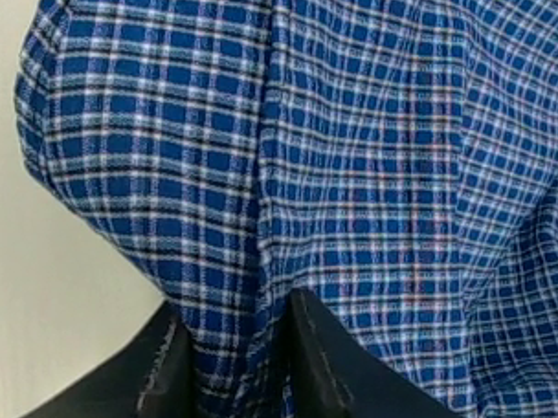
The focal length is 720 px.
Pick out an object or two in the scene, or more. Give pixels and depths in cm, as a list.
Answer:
- checked shirt (445, 39): 17.5 cm

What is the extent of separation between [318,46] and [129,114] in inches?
1.78

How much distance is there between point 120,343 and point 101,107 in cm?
13.5

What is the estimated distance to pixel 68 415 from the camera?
82mm

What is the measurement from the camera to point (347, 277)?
156 mm

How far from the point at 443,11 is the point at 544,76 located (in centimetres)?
5.1

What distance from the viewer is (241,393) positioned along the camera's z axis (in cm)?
12.7

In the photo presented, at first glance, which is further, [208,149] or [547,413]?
[547,413]

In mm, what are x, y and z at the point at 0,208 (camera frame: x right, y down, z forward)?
(-89, 0, 225)

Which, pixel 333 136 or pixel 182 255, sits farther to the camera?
pixel 333 136

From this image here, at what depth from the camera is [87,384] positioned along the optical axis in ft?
0.308

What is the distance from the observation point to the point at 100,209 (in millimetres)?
125

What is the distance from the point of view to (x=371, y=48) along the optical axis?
164mm

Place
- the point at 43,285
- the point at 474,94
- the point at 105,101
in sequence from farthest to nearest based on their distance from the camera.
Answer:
the point at 43,285, the point at 474,94, the point at 105,101

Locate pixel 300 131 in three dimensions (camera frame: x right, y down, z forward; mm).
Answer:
(4, -15, 138)

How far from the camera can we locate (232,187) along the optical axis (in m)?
0.126

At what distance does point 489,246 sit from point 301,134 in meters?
0.093

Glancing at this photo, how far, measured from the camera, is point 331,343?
0.110 metres
